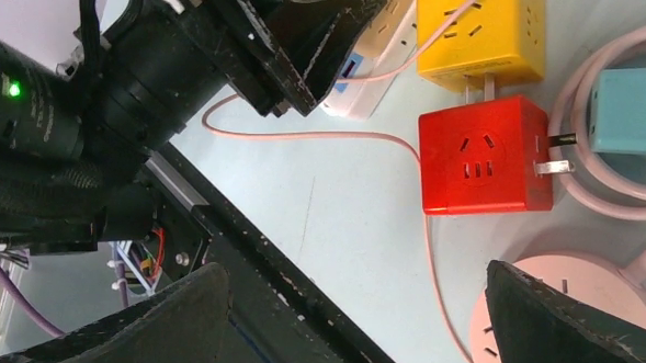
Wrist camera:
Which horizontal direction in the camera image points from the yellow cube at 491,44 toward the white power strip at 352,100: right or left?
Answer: Left
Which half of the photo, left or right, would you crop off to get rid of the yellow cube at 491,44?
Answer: Right
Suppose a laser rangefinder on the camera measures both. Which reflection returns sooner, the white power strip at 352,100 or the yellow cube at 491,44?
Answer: The yellow cube
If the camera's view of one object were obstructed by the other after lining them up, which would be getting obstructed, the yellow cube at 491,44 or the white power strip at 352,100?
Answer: The white power strip
